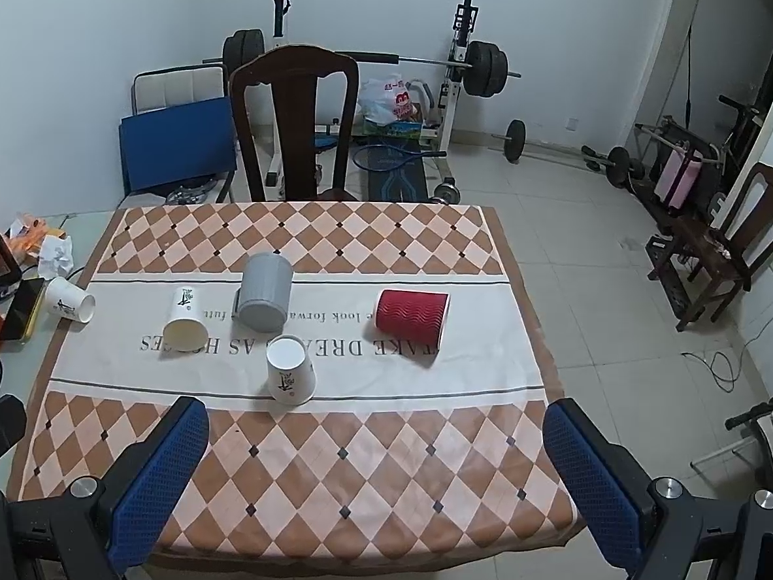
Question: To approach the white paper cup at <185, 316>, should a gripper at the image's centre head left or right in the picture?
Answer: left

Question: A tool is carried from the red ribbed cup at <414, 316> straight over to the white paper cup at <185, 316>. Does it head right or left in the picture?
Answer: left

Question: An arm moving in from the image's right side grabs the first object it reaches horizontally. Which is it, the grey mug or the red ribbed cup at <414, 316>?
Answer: the red ribbed cup

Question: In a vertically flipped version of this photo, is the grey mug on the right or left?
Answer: left

